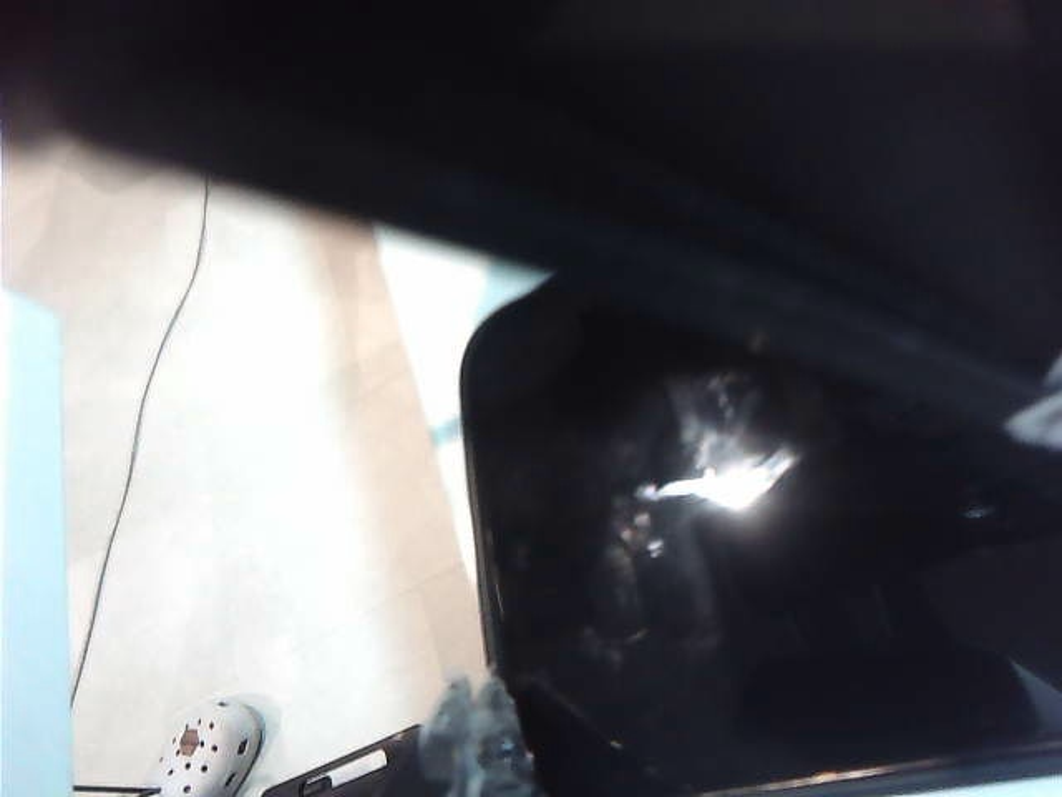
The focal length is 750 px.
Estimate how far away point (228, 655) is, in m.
1.036
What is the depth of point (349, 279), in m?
1.190
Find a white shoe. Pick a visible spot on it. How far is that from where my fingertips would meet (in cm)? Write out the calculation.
Where the fingertips would meet: at (470, 689), depth: about 9.6 cm
White shoe: at (206, 744), depth: about 92.4 cm
Forward = object depth - fingertip depth = 92.4 - 9.6 = 82.8 cm
Right of the fingertips: about -39.9 cm
Down from the fingertips: about 38.8 cm
Straight-line distance = sqrt(forward^2 + right^2 + down^2) = sqrt(82.8^2 + (-39.9)^2 + 38.8^2) = 99.8 cm
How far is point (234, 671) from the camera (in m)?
1.024
